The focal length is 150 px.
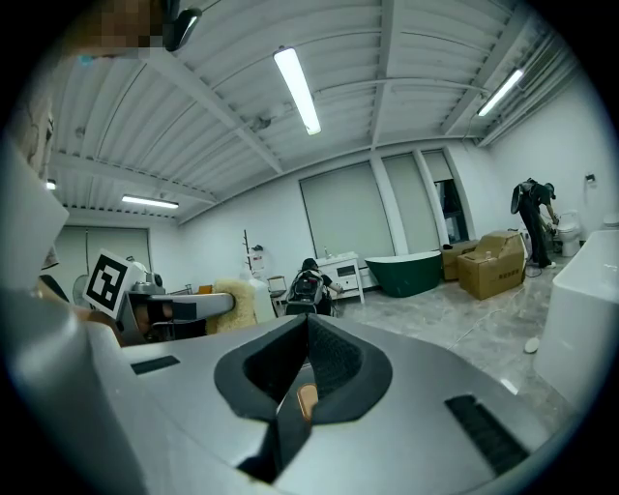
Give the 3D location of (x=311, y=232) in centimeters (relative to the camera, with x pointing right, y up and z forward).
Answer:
(6.3, 24.2, 302.7)

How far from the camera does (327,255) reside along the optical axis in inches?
114.53

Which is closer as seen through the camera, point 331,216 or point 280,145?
point 280,145

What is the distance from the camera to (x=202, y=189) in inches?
111.82

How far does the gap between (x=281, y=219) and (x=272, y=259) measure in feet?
2.88

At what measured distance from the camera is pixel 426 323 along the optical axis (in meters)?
1.19

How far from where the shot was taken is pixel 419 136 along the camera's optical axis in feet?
7.14

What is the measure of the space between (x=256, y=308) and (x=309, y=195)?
9.756 ft

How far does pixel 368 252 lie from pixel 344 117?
2447 mm

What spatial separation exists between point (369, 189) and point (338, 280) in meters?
1.94

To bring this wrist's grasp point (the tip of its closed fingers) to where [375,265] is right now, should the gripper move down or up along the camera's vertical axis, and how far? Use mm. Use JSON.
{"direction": "down", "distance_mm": 276}

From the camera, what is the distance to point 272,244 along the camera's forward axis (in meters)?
3.11

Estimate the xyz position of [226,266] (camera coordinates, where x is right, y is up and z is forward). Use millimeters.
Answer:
(-2052, -557, 3364)

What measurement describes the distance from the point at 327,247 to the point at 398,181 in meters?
2.06

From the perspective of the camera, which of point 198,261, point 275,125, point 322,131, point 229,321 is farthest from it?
point 198,261

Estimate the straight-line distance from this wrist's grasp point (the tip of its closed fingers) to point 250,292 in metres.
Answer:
0.12

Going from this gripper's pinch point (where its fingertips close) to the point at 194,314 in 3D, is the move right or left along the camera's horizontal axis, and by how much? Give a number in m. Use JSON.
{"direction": "left", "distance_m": 0.120}

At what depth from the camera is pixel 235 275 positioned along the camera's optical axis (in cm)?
329.2

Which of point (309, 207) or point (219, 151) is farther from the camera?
point (309, 207)

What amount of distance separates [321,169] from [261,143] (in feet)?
4.48

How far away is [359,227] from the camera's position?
2823 mm

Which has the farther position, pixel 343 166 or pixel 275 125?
pixel 343 166

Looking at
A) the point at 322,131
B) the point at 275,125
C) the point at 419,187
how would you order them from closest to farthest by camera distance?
the point at 275,125 → the point at 322,131 → the point at 419,187

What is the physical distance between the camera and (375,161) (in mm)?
2630

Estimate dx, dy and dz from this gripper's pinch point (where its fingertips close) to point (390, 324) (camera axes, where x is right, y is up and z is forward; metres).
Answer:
(0.931, -0.860, 1.309)

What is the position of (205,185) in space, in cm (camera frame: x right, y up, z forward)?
(-231.2, 132.2, 275.0)

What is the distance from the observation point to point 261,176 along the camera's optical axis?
117.21 inches
